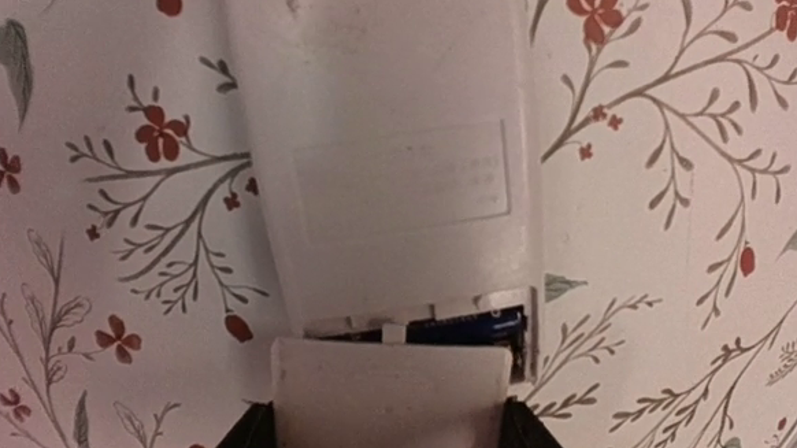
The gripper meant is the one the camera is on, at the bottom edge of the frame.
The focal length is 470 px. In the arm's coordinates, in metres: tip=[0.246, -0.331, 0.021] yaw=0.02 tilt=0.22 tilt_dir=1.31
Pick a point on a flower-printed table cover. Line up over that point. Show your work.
Flower-printed table cover: pixel (118, 310)
Where the gripper would land: (387, 429)
Offset right in the image ≈ -0.070 m
Offset up in the image ≈ 0.016 m
Image right, in the arm's axes = (cos(yaw), sin(yaw)) = (cos(0.02), sin(0.02)) = (1.000, 0.020)
Image up, in the arm's axes = (-sin(yaw), cos(yaw)) = (-0.020, 1.000)
Move = offset right · image right + offset up · image up = -0.070 · (1.000, 0.020) + 0.016 · (-0.020, 1.000) = (-0.070, 0.015) m
Goal = tip + move = (0.246, -0.331) + (-0.070, 0.015) = (0.176, -0.316) m
Distance to move = √((-0.070)² + 0.015²) = 0.072 m
Already lined up (within 0.02 m)? 0.072 ≥ 0.02, so no
